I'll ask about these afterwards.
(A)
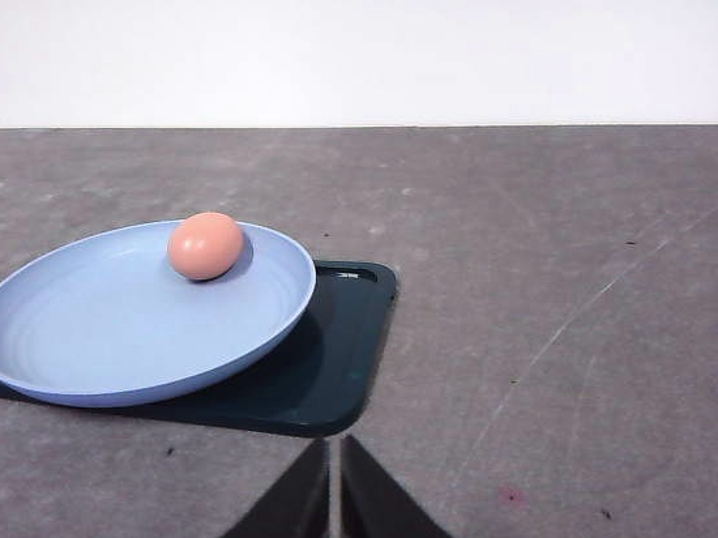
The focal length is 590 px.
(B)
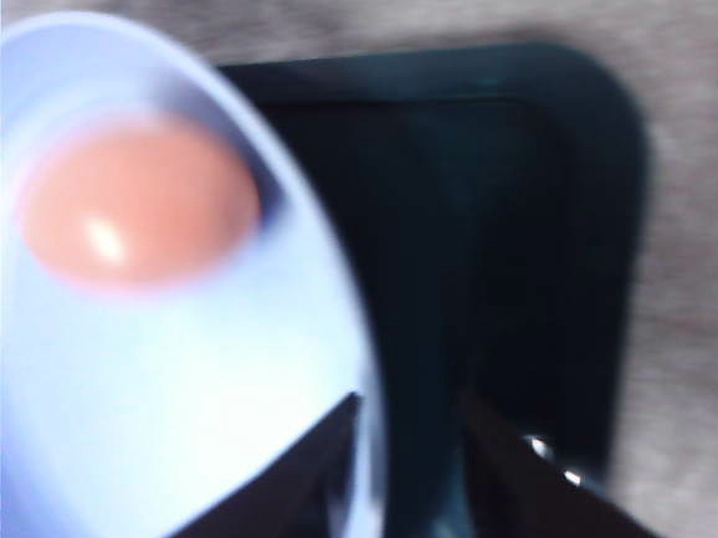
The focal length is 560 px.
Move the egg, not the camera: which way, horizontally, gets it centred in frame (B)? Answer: Right.
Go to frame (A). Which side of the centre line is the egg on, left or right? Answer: Left.
